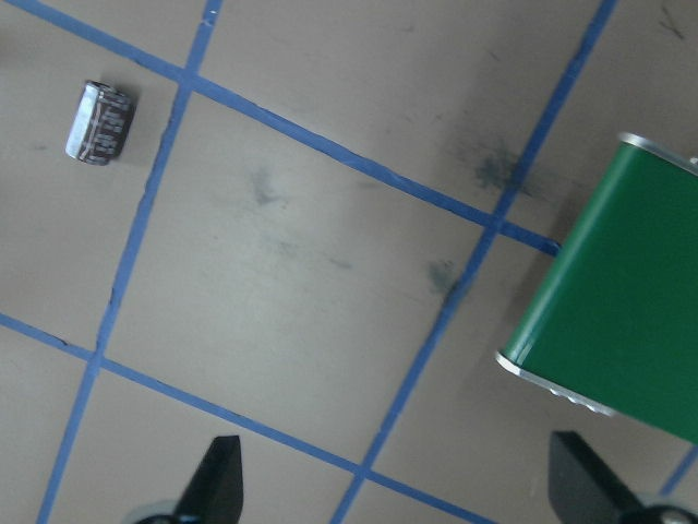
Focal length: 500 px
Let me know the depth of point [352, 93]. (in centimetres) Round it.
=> 36 cm
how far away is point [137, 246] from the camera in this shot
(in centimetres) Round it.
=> 39 cm
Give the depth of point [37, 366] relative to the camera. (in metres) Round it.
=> 0.42 m
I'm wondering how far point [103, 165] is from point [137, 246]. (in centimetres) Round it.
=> 7 cm
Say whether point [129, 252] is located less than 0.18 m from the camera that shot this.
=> no
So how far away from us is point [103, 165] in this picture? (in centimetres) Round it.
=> 36 cm
